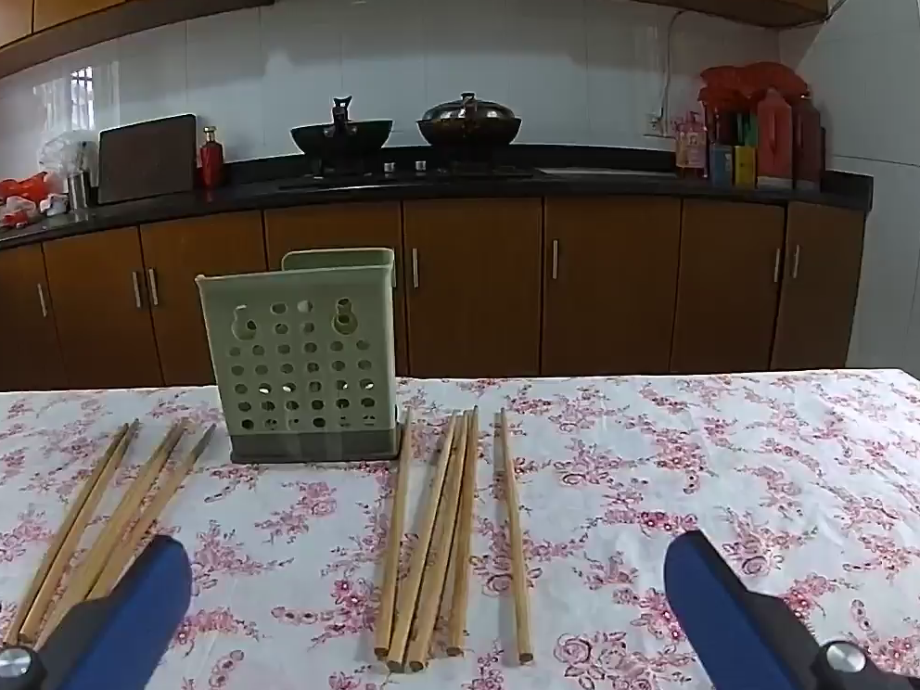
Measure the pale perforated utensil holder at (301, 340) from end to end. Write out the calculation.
Actual size ~ 15.5 cm
Endpoints: (294, 252), (300, 461)
Apparent size = sqrt((300 - 294)**2 + (461 - 252)**2) = 209 px
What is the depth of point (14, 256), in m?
1.434
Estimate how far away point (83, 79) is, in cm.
174.2
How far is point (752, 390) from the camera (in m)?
0.511
